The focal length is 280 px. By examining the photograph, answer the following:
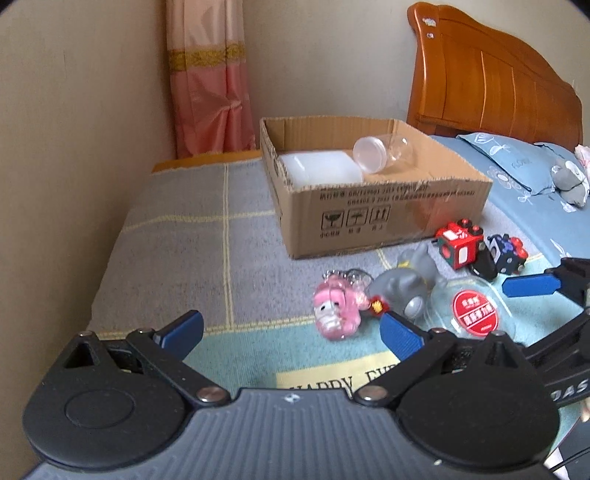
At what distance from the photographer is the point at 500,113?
926 millimetres

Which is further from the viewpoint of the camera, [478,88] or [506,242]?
[478,88]

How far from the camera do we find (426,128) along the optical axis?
95.4 centimetres

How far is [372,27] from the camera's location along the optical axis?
2.672 feet

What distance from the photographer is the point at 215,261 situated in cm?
25.9

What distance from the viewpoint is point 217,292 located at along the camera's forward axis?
23.2 cm

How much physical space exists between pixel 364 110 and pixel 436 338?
47.06 inches

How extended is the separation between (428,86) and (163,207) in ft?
3.42

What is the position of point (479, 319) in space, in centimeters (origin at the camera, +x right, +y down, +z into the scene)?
(13.9, 5.3, 16.5)

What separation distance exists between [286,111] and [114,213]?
2.832 ft

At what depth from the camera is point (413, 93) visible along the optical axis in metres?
0.92

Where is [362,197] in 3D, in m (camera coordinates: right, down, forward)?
(0.061, -0.044, 0.231)

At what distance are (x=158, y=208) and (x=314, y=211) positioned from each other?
21.4cm

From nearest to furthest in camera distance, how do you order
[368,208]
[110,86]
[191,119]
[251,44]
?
1. [368,208]
2. [110,86]
3. [191,119]
4. [251,44]

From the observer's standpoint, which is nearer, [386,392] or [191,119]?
[386,392]

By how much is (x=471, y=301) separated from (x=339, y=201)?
0.452 feet

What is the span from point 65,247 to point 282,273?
250mm

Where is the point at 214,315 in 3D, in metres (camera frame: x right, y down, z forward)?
(-0.064, 0.055, 0.214)

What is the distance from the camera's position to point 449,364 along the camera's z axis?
80mm

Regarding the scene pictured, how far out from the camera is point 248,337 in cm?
20.2

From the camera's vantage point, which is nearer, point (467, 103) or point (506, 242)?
point (506, 242)

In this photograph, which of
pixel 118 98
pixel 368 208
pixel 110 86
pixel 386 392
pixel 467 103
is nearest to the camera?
pixel 386 392

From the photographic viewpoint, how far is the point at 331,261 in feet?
0.87
